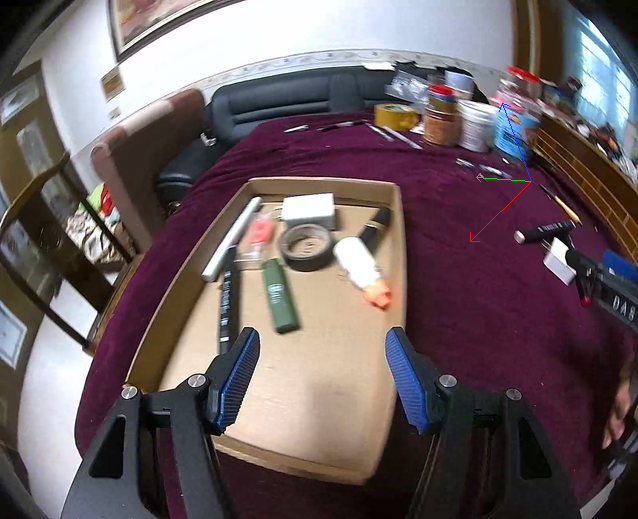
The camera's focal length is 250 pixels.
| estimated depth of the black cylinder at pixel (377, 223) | 25.5 centimetres |
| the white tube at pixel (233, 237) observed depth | 27.4 centimetres |
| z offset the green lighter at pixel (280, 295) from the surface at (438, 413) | 15.0 centimetres |
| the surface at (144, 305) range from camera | 23.1 centimetres |
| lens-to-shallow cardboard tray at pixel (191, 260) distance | 22.9 centimetres |
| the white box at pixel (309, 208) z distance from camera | 26.8 centimetres |
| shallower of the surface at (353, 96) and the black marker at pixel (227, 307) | the black marker at pixel (227, 307) |
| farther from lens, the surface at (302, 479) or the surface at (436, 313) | the surface at (436, 313) |
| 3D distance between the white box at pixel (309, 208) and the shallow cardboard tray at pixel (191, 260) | 14.0 centimetres |
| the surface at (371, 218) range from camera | 26.4 centimetres |
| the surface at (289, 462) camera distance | 11.5 centimetres |
